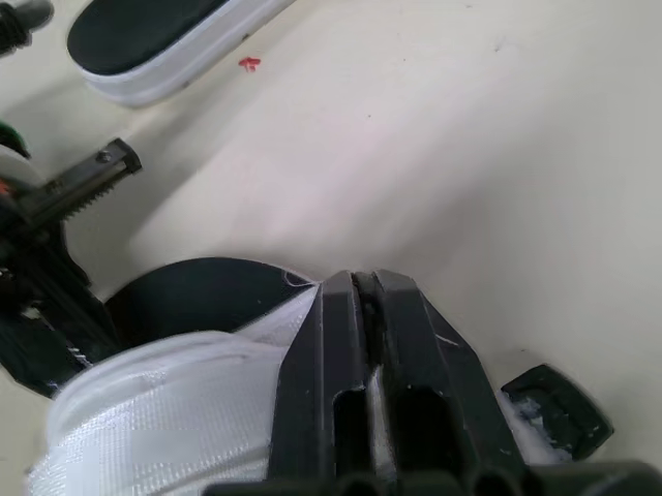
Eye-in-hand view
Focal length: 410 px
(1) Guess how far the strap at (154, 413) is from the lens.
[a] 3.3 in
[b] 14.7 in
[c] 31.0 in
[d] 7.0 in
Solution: a
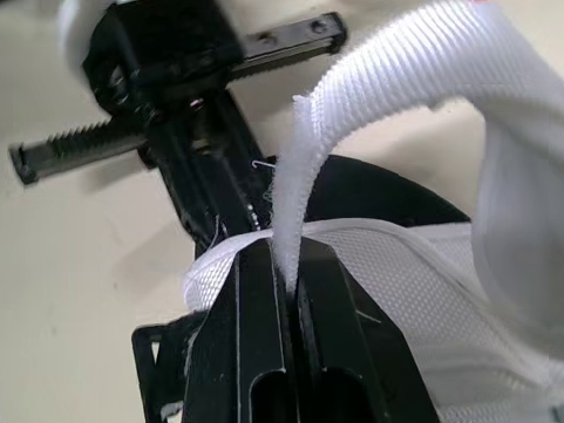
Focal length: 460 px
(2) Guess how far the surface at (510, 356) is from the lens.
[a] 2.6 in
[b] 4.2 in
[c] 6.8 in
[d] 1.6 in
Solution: b
